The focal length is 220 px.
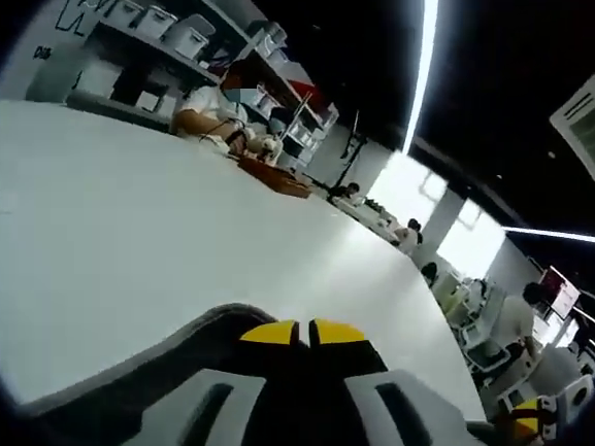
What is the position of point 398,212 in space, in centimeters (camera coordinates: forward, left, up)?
(528.1, -264.1, 27.4)

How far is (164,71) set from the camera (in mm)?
1579

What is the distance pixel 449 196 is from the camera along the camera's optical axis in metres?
4.825

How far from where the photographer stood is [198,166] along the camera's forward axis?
1.842 feet

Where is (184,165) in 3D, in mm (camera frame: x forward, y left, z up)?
(487, 288, 147)

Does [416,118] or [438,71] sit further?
[416,118]

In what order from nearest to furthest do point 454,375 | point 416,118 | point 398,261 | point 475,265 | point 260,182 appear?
point 454,375, point 260,182, point 398,261, point 416,118, point 475,265

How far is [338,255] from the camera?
0.513 m

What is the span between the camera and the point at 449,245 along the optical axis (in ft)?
15.594

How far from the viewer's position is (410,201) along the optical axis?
5.190 meters

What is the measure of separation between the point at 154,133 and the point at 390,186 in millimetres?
5612

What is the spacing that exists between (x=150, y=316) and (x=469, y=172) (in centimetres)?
565.2

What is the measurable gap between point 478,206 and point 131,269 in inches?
262.15

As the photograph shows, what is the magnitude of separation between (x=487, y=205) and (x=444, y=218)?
4.600ft

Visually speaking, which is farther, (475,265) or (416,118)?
(475,265)

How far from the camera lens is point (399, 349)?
0.803ft

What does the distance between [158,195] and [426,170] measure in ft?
20.215

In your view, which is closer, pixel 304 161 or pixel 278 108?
pixel 278 108

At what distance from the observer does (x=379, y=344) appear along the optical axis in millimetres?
238

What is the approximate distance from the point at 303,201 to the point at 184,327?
94.5 centimetres

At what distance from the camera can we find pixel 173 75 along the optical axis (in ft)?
5.623

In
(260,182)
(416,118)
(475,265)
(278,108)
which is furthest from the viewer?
(475,265)

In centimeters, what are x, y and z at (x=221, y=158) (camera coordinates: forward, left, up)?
(92.1, 34.8, 29.5)
